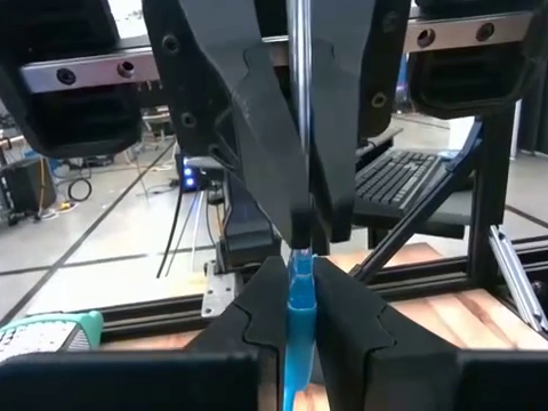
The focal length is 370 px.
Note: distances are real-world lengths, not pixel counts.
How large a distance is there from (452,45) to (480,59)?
2.5 cm

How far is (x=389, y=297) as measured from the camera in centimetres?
57.7

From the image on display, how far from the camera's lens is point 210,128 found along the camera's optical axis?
122 millimetres

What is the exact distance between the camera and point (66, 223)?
373.0 centimetres

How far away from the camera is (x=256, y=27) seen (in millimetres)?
96

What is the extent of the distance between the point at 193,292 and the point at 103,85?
53.5 cm

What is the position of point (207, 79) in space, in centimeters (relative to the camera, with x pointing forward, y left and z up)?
(11.2, 2.0, 3.8)

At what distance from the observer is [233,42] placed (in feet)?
0.31

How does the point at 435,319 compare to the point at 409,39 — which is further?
the point at 435,319

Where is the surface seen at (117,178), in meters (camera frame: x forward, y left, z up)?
(5.119, 2.203, 0.375)

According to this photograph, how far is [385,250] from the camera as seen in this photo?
21.41 inches

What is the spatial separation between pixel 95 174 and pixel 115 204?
1559 mm

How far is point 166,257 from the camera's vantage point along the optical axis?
280.9 centimetres

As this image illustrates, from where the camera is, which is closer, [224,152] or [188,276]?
[224,152]

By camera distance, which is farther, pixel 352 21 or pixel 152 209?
pixel 152 209

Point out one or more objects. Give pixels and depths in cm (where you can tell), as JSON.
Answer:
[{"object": "metal shaft", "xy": [298, 104]}, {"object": "blue handle", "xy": [298, 314], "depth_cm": 8.5}]

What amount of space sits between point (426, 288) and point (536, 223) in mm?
2633

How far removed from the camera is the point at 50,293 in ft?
8.01
